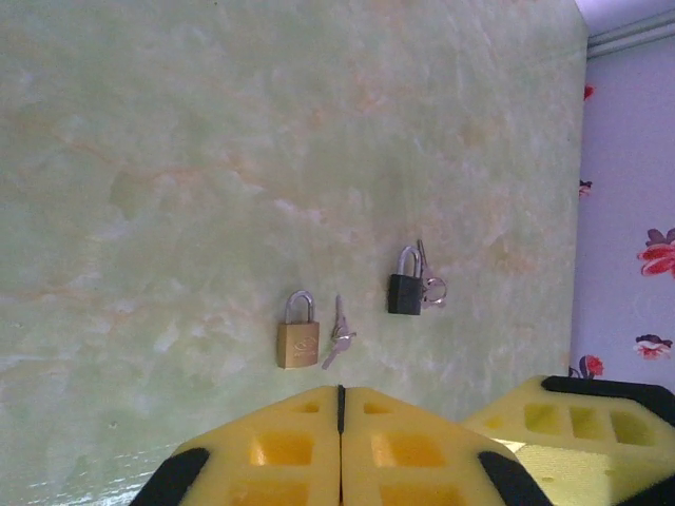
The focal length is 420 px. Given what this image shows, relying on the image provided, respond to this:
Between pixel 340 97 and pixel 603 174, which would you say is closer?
pixel 340 97

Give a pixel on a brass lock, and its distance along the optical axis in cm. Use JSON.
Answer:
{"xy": [299, 343], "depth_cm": 22.8}

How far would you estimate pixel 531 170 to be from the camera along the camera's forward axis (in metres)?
0.502

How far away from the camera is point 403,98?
1.025 feet

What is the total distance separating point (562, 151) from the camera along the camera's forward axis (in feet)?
1.944

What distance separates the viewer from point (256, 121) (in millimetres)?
218

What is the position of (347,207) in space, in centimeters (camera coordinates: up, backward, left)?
(2.9, -26.9, -0.6)

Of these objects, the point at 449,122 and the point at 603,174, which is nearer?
the point at 449,122

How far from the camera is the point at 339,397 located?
8.2cm

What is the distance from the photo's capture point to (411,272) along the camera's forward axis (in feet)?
1.042

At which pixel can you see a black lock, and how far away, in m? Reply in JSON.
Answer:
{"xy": [403, 295], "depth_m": 0.296}

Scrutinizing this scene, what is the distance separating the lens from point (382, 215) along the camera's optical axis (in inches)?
11.60

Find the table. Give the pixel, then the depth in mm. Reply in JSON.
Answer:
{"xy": [158, 158], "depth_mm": 182}

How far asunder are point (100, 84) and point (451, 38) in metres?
0.305

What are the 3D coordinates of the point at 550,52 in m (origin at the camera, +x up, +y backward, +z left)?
(0.269, -0.550, -0.285)

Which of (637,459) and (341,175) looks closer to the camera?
(637,459)

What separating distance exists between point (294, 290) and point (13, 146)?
14.2cm

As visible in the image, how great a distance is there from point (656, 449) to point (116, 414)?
0.612ft

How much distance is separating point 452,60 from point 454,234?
0.154m

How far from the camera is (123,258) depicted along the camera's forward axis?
0.172 m
